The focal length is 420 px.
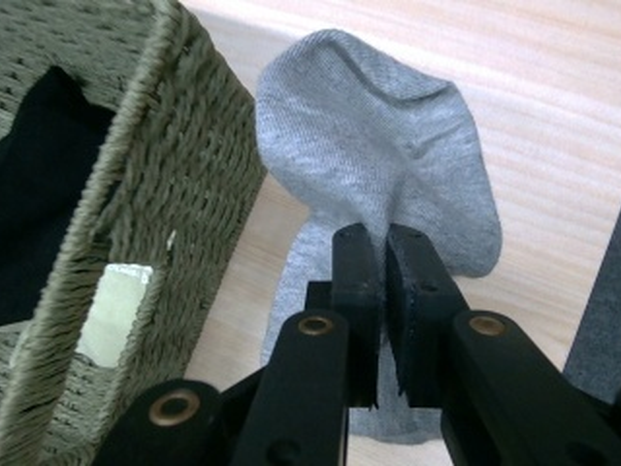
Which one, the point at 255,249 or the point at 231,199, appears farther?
the point at 255,249

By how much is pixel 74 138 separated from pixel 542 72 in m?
0.26

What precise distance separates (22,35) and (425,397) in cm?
29.5

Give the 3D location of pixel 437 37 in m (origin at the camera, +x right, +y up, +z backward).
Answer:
(0.073, 0.111, -0.236)

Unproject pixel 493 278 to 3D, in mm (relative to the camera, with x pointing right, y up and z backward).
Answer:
(98, -24, -218)

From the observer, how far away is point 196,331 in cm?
24.5

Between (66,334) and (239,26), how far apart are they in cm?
20.4

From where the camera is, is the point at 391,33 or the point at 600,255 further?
the point at 391,33

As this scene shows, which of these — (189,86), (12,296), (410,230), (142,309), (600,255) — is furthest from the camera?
(12,296)

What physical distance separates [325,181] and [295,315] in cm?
5.3

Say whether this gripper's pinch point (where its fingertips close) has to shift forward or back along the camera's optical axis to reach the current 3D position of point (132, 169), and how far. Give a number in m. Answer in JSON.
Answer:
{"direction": "forward", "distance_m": 0.033}

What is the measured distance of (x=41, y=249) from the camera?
240 mm

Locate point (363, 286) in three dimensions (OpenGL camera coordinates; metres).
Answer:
(0.010, -0.010, -0.080)

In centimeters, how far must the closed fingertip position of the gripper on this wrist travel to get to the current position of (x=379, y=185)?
2.2

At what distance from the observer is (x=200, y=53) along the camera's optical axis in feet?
0.51

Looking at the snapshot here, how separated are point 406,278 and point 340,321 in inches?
0.67

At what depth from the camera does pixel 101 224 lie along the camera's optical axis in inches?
5.62

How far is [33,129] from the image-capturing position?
24.1cm

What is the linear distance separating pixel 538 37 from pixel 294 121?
0.18 m

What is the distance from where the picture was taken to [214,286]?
0.802ft

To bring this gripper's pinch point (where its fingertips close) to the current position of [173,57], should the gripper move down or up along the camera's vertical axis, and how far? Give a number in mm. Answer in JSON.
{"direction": "up", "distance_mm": 65}

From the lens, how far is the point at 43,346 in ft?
0.46

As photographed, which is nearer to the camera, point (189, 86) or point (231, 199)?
point (189, 86)

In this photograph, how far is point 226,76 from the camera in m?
0.18

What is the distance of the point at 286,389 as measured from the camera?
57mm

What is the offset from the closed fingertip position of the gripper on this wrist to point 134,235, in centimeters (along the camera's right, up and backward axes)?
(-8.1, 0.5, -4.9)

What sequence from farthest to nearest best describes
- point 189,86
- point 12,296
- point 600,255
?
point 12,296, point 600,255, point 189,86
